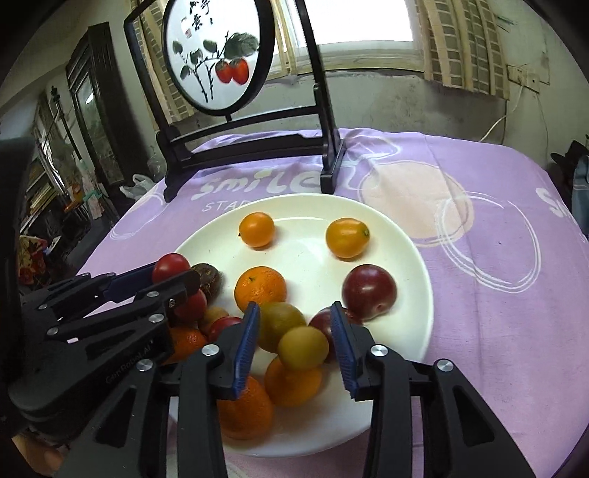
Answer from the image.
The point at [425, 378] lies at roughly 64mm from the camera.
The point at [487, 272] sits 158mm from the camera.
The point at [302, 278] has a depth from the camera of 211mm.
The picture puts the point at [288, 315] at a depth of 144mm.
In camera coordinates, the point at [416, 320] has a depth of 136mm.
